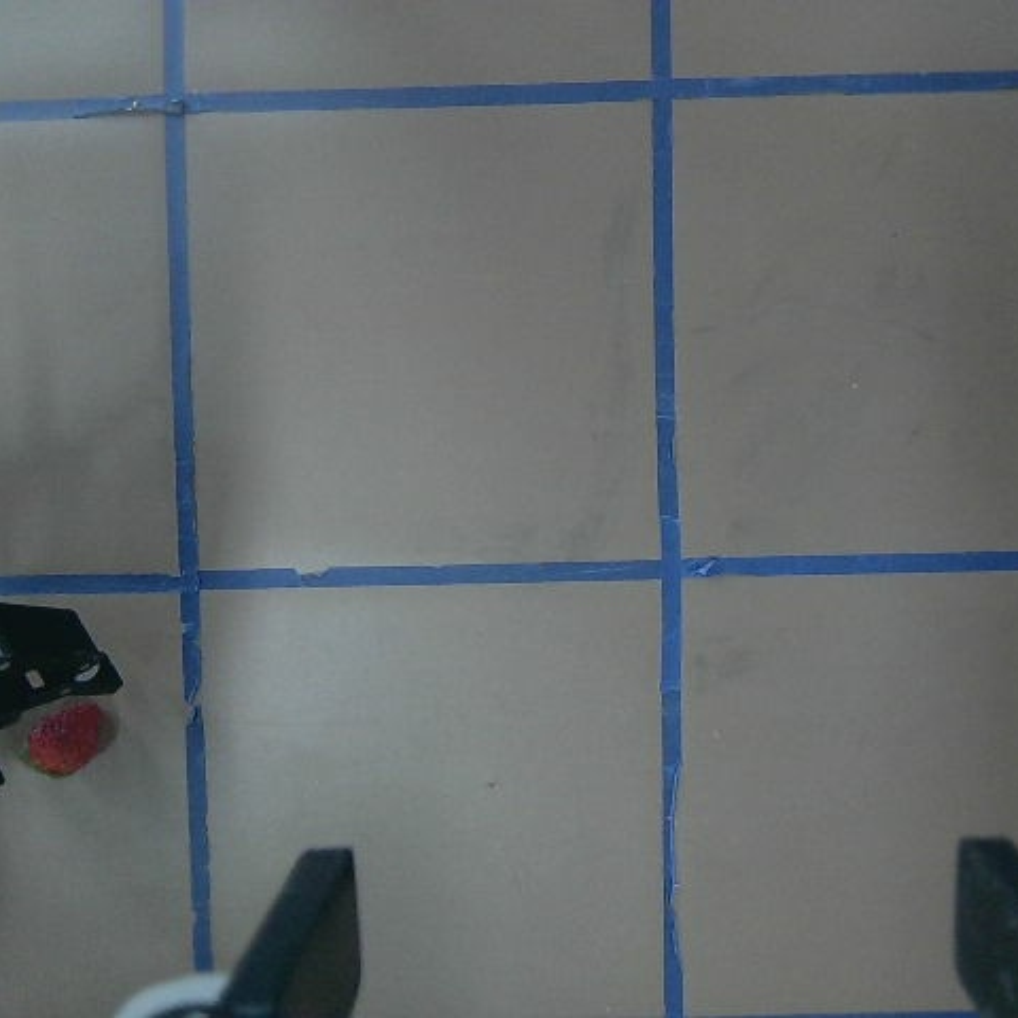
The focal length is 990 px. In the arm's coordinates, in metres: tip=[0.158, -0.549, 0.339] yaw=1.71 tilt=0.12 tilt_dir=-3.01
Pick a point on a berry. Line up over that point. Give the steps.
Berry: at (66, 741)
Where the gripper would land: (608, 636)
Offset right in the picture ≈ -0.263 m
Offset up in the picture ≈ -0.042 m
Picture right, in the arm's axes = (cos(yaw), sin(yaw)) = (cos(1.71), sin(1.71)) = (-0.139, 0.990)
Picture up, in the arm's axes = (-sin(yaw), cos(yaw)) = (-0.990, -0.139)
Move = offset right · picture right + offset up · picture up = -0.263 · (-0.139, 0.990) + (-0.042) · (-0.990, -0.139) = (0.078, -0.255) m
Goal = tip + move = (0.158, -0.549) + (0.078, -0.255) = (0.236, -0.804) m
Length of the move = √(0.078² + (-0.255)²) = 0.267 m
Lined up to begin with (within 0.02 m)? 0.267 ≥ 0.02, so no
